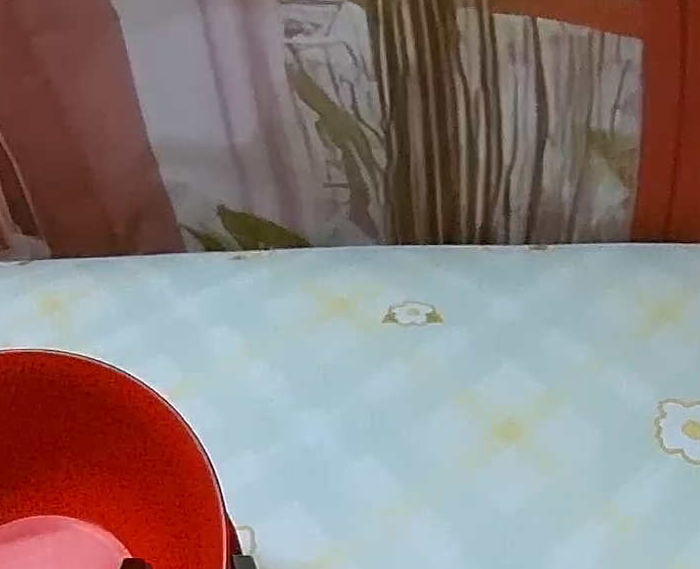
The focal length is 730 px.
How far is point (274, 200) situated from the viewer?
18.07 inches

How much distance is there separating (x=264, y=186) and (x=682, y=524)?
1.014 ft

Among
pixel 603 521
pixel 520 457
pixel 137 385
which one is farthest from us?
pixel 520 457

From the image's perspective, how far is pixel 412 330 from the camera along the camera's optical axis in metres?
0.332

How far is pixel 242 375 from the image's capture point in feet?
1.047

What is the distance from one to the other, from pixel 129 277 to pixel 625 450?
268mm

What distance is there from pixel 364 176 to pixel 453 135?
2.38 inches

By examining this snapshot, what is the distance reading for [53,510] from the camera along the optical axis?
0.170 m

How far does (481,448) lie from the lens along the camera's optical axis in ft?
0.896

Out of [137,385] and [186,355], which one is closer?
[137,385]

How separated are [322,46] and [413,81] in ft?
0.167

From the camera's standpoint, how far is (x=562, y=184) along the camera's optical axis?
0.403 meters

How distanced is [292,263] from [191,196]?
0.112 m

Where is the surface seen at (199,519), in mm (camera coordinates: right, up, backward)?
(-30, -47, -143)

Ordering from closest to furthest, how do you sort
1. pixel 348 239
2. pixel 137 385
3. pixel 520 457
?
1. pixel 137 385
2. pixel 520 457
3. pixel 348 239

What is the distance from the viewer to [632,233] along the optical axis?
15.98 inches

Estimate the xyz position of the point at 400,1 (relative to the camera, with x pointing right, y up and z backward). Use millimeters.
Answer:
(31, 145, -364)

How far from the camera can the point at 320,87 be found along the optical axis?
402 mm

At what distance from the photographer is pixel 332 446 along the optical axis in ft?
0.924

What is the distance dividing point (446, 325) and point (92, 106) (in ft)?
0.842

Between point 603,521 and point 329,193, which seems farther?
point 329,193

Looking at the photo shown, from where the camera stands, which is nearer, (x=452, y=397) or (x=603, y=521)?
(x=603, y=521)

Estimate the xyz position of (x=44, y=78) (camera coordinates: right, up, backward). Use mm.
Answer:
(-181, 133, -424)
